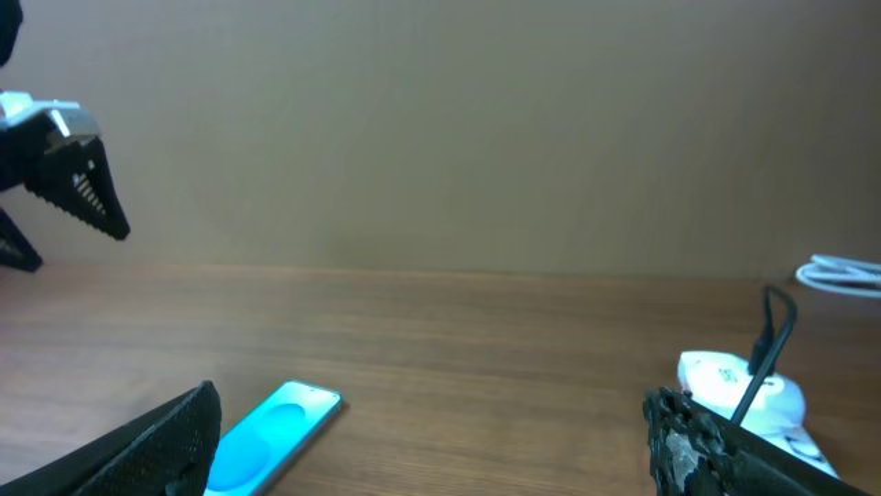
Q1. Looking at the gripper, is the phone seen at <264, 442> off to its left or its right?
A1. left

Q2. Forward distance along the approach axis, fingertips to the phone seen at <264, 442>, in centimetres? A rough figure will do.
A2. 19 cm

